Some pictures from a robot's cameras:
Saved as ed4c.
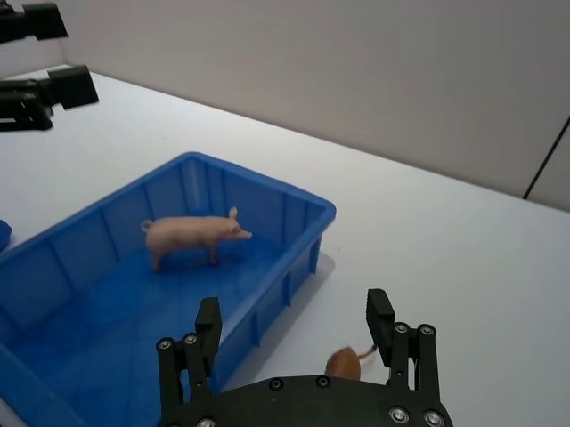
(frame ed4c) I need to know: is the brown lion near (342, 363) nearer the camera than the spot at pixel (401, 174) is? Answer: Yes.
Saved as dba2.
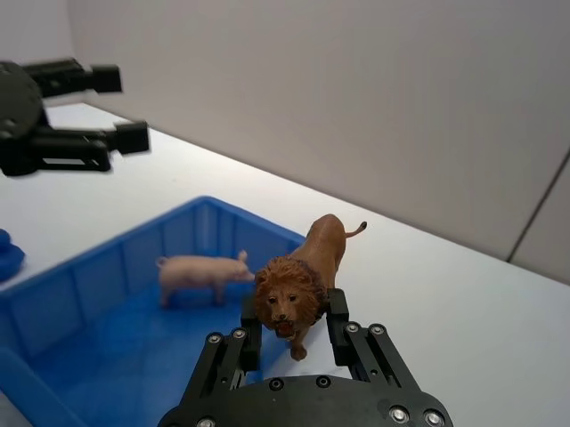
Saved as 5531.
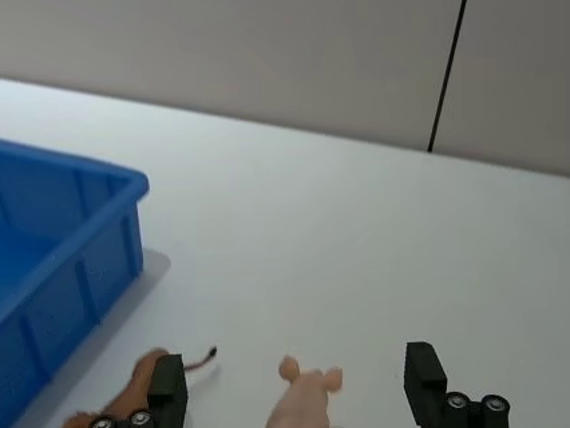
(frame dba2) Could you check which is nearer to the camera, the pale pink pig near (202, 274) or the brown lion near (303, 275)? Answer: The brown lion, by the look of it.
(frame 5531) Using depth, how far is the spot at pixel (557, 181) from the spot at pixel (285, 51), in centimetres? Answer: About 27.8 centimetres apart.
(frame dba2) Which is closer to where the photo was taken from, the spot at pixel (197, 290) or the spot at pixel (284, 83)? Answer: That's the spot at pixel (197, 290).
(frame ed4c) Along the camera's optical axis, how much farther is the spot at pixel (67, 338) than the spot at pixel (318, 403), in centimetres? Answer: 16.8 centimetres more distance.
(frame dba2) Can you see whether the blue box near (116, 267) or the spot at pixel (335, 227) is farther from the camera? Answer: It would be the blue box near (116, 267).
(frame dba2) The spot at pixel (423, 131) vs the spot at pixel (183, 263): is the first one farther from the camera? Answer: Yes.
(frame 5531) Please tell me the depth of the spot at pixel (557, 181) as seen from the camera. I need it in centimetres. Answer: The spot at pixel (557, 181) sits about 47.5 centimetres away.
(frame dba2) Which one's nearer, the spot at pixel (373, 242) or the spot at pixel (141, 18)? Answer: The spot at pixel (373, 242), by the look of it.
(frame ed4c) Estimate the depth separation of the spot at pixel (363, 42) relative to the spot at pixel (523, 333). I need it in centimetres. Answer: Roughly 16.3 centimetres farther from the camera.
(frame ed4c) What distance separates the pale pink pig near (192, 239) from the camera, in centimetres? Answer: Its depth is about 31.7 centimetres.
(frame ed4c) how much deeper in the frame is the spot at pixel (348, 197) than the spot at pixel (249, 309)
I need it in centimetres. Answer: The spot at pixel (348, 197) sits 21.3 centimetres further back.
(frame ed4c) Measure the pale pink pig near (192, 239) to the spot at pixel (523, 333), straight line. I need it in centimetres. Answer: The distance is about 29.5 centimetres.
